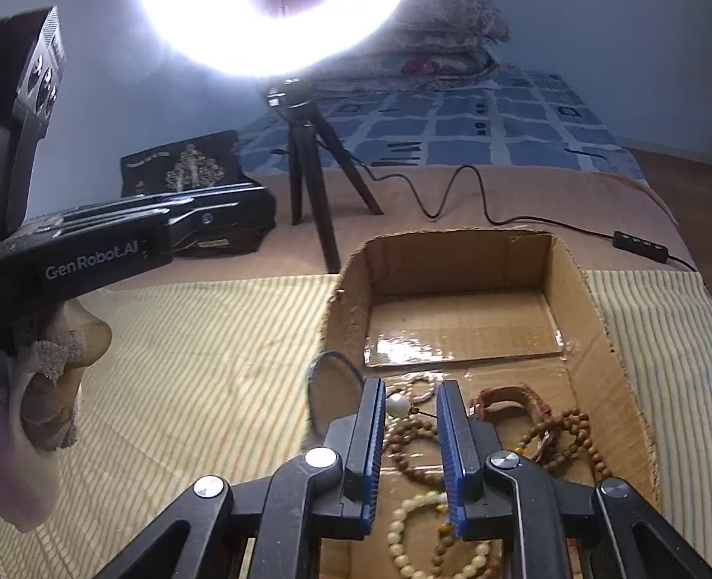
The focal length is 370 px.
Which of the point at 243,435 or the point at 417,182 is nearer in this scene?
the point at 243,435

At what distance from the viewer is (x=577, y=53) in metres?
1.08

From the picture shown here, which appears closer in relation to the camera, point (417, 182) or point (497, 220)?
point (497, 220)

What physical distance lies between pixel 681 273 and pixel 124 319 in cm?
64.3

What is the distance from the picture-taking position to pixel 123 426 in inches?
11.07

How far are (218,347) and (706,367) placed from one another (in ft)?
1.45

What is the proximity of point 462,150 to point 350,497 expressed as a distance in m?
0.63

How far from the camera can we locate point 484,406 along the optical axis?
8.44 inches

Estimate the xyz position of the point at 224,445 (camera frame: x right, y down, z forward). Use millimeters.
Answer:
(-105, 119, 255)

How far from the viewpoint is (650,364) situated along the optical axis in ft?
0.71

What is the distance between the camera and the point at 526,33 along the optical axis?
110.3cm

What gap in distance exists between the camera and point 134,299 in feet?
1.39

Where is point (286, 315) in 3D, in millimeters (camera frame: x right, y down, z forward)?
(-67, 25, 347)

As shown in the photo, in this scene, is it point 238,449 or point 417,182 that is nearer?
point 238,449

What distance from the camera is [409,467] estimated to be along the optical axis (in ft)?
0.68

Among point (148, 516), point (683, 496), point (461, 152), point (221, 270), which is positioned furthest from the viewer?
point (461, 152)

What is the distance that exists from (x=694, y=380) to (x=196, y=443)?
40.6cm

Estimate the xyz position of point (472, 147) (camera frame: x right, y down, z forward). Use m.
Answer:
(0.203, -0.257, 0.603)

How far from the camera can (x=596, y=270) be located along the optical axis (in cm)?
30.9

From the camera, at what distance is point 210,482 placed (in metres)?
0.07

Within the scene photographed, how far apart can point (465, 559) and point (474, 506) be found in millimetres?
151

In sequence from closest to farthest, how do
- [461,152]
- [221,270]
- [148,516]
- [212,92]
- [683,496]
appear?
[683,496]
[148,516]
[221,270]
[461,152]
[212,92]

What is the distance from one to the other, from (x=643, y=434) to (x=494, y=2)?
157.8 centimetres
